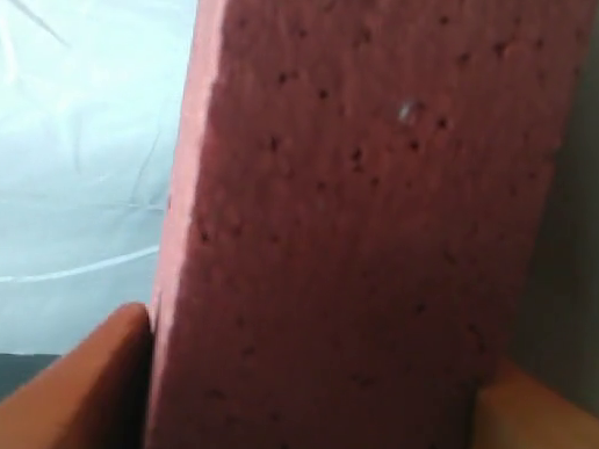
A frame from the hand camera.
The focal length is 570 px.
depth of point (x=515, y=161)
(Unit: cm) 7.8
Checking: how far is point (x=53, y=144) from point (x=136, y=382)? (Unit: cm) 22.9
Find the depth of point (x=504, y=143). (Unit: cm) 7.8
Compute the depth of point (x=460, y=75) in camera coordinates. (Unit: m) 0.074
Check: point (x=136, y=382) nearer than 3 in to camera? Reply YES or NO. NO
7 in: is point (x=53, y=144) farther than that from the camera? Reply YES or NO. YES
